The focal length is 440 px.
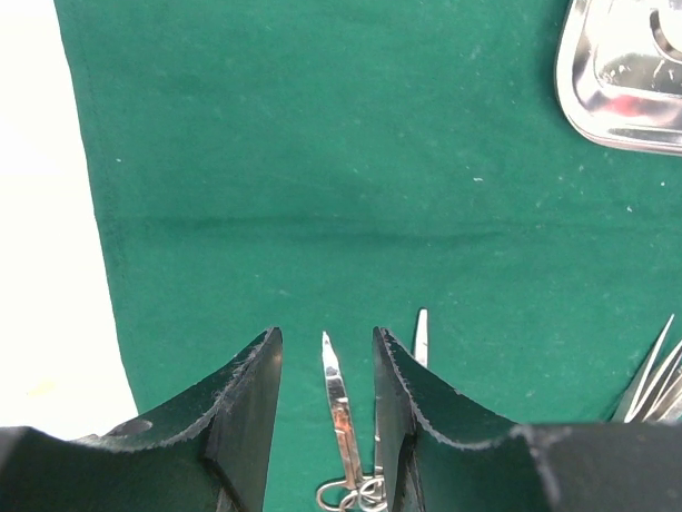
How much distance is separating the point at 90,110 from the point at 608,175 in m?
0.23

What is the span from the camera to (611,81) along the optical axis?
17.7 centimetres

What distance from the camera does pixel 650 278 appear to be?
216 mm

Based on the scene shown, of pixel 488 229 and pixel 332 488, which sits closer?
pixel 488 229

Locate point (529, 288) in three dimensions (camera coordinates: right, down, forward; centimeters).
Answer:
(9.5, 1.7, 21.7)

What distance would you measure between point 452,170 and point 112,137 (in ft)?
0.48

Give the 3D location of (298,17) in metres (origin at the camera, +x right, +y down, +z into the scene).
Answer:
(-0.016, -0.091, 0.166)

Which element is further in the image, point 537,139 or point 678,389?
point 678,389

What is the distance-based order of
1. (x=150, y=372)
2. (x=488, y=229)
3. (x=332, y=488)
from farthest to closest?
(x=332, y=488) → (x=150, y=372) → (x=488, y=229)

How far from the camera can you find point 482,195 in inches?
7.74

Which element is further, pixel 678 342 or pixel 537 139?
pixel 678 342

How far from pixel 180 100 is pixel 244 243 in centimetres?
6.6

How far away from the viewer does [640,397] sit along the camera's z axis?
246 mm

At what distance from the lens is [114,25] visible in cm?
16.6

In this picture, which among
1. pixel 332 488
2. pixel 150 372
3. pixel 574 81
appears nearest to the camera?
pixel 574 81

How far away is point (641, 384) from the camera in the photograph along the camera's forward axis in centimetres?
23.9

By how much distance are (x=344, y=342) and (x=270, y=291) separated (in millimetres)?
48

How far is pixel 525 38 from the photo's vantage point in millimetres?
171

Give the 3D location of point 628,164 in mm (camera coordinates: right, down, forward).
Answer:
(131, -42, 193)

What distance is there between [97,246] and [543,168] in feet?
0.68

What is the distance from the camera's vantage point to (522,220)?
20.2cm

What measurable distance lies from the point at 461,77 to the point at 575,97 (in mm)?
49

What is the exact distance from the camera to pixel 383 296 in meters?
0.22
